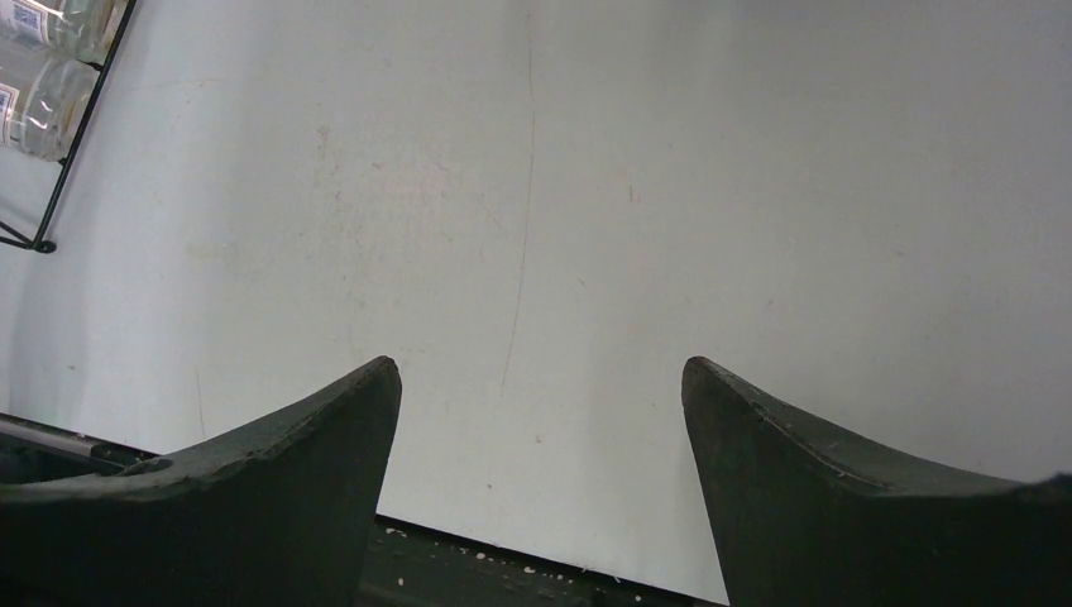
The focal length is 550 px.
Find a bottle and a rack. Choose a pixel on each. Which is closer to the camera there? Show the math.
Bottle: pixel (46, 82), depth ~ 41.7 cm
Rack: pixel (17, 239), depth ~ 49.8 cm
Comparison: 41.7 < 49.8
Answer: bottle
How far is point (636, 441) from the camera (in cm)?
32.7
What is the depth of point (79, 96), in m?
0.45
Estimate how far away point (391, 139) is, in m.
0.39
